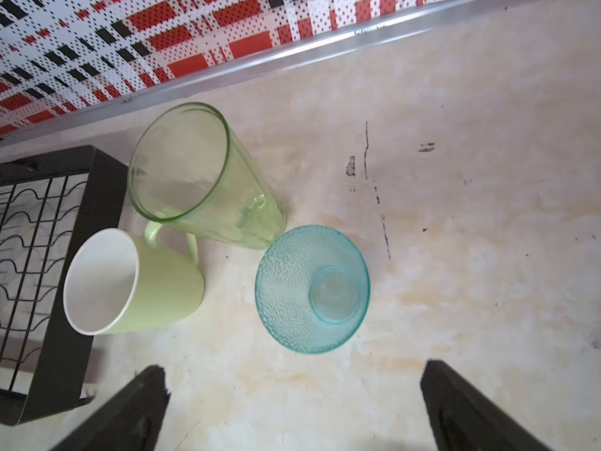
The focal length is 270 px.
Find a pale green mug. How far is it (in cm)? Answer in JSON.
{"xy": [125, 270], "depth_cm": 27.1}
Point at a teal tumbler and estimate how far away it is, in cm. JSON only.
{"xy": [312, 282], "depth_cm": 27.8}
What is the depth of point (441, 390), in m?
0.086
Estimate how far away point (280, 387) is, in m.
0.263
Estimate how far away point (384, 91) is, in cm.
30.9
